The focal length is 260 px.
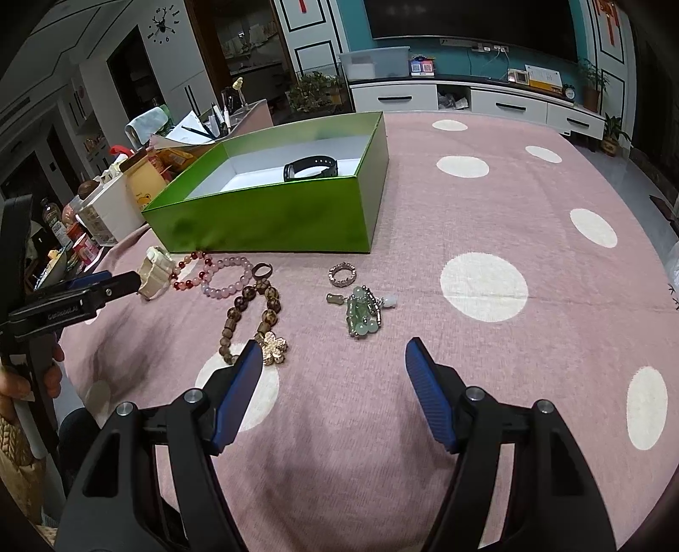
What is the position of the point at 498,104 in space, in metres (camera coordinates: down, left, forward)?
(-1.177, -1.117, 1.238)

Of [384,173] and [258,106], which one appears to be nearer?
[384,173]

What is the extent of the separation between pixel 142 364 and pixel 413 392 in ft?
0.793

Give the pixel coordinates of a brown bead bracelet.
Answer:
(251, 319)

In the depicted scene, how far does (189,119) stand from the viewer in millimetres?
501

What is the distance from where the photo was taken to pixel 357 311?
0.176 m

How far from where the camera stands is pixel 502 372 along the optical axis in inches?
5.17

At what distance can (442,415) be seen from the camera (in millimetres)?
70

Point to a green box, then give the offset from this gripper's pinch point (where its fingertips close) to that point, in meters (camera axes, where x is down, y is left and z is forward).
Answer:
(272,217), offset (-0.087, 0.056, 0.089)

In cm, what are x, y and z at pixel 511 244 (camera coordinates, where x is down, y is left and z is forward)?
(-2.9, -15.9, 19.8)

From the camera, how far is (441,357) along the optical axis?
15.1cm

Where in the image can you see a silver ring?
(342, 273)

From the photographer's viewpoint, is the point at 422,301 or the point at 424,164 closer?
the point at 422,301

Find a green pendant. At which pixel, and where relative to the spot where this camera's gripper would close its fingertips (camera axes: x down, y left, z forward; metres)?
[361, 312], offset (-0.012, -0.016, 0.045)

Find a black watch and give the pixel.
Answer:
(311, 167)

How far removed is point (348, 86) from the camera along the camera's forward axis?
1508mm

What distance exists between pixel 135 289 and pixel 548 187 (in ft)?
1.567

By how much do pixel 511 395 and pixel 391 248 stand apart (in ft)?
0.506

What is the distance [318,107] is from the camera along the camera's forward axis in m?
1.739

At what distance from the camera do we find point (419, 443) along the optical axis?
0.119m

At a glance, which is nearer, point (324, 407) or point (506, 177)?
point (324, 407)

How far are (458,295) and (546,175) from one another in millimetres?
272

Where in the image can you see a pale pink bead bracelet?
(229, 276)
